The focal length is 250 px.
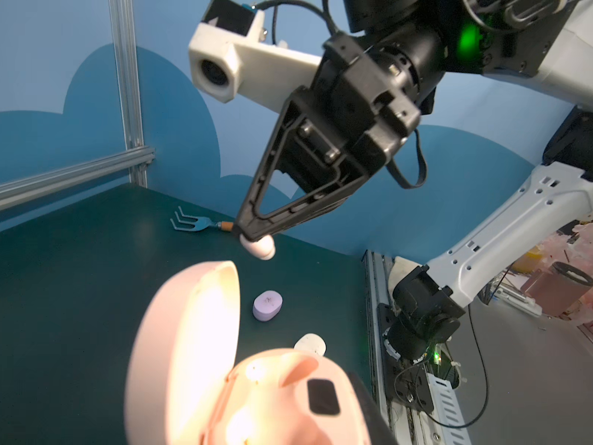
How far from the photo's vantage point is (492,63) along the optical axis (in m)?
0.200

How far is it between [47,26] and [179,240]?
16.73 inches

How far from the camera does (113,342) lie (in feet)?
1.058

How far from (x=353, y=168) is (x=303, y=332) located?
34.5 cm

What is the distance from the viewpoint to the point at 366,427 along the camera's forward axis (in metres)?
0.062

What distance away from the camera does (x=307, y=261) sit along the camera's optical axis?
608 millimetres

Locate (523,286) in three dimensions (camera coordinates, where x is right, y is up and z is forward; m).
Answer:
(0.618, -0.167, 0.710)

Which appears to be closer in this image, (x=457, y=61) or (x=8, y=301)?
(x=457, y=61)

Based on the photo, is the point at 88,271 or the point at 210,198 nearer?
the point at 88,271

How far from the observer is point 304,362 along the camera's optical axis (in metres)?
0.081

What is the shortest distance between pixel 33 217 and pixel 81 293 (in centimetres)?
25.6

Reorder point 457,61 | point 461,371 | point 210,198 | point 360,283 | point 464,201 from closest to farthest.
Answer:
1. point 457,61
2. point 461,371
3. point 360,283
4. point 464,201
5. point 210,198

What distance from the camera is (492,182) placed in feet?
2.047

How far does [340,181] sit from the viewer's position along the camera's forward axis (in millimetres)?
154

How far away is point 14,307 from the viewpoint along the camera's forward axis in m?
0.326

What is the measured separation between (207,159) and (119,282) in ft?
1.286

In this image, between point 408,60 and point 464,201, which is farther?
point 464,201

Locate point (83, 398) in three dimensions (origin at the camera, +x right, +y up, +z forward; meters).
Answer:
(-0.251, -0.193, 0.260)

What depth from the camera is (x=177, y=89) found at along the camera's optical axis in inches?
25.08

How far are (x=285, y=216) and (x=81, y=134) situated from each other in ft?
2.167

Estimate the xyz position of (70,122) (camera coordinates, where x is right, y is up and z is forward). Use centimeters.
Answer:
(-48.8, 20.0, 53.1)

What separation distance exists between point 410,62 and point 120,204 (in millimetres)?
676

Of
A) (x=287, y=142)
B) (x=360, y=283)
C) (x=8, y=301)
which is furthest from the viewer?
(x=360, y=283)
